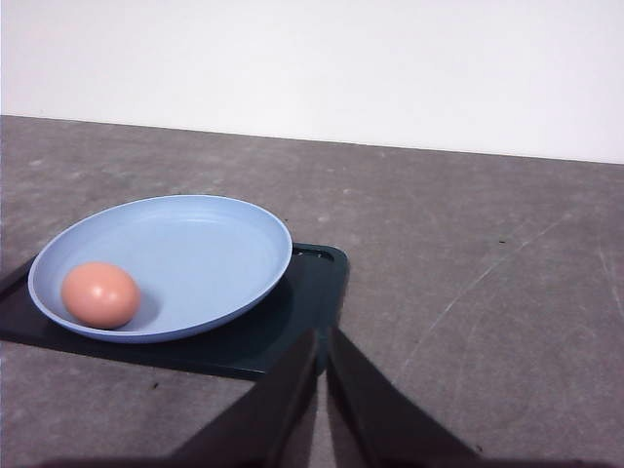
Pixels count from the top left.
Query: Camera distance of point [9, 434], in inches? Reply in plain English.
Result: Measured from the camera, point [9, 434] is 9.7 inches away.
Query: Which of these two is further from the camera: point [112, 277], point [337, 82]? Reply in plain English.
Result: Between point [112, 277] and point [337, 82], the one lying at greater depth is point [337, 82].
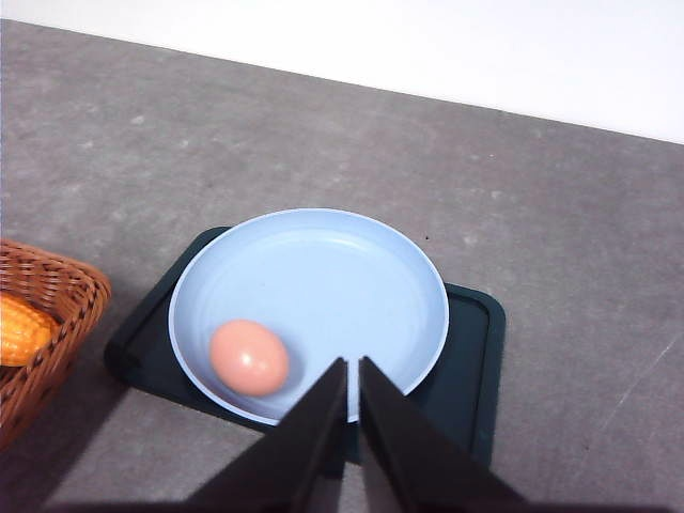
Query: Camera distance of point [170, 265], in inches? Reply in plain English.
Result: Measured from the camera, point [170, 265] is 16.2 inches away.
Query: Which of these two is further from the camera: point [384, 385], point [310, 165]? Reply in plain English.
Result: Between point [384, 385] and point [310, 165], the one lying at greater depth is point [310, 165].
